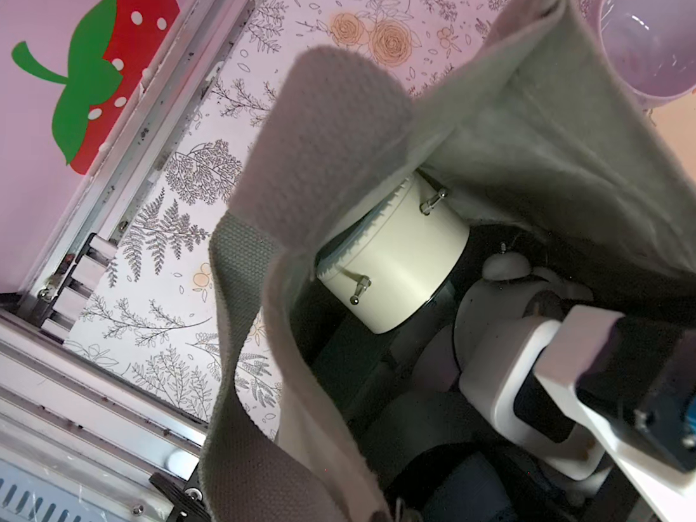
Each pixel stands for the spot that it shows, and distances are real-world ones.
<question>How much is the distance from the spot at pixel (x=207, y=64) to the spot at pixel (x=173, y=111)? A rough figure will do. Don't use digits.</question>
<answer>Two inches</answer>
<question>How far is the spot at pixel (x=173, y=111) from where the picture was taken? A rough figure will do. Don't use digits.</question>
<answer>Sixteen inches</answer>
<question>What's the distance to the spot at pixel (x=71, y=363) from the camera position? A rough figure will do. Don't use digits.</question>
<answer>Fifteen inches</answer>
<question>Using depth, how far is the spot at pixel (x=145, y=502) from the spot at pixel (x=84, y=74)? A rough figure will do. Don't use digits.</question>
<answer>Thirteen inches</answer>
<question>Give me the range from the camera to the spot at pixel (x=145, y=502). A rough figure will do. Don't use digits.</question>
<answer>Fifteen inches</answer>
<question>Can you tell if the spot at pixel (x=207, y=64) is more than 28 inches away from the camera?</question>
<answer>No</answer>
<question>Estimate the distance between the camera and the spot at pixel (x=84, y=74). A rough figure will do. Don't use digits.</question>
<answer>Fifteen inches</answer>
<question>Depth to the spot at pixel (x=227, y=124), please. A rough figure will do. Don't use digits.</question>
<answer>Sixteen inches</answer>
